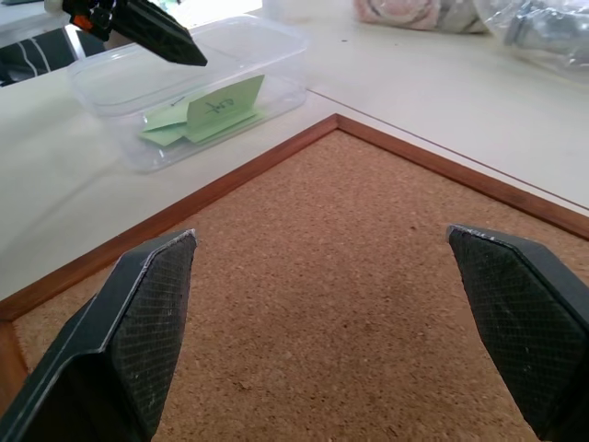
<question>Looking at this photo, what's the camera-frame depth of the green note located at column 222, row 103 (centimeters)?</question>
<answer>Approximately 30.7 cm.</answer>
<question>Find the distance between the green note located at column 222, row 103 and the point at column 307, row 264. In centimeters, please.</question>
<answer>Roughly 17.3 cm in a straight line.</answer>
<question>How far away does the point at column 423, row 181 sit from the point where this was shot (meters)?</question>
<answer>0.250 m, roughly.</answer>
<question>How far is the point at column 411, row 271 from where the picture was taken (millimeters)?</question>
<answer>It's 197 mm away.</answer>
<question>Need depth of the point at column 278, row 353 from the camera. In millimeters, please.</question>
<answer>Approximately 171 mm.</answer>
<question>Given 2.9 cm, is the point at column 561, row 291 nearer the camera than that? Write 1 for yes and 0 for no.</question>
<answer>0</answer>
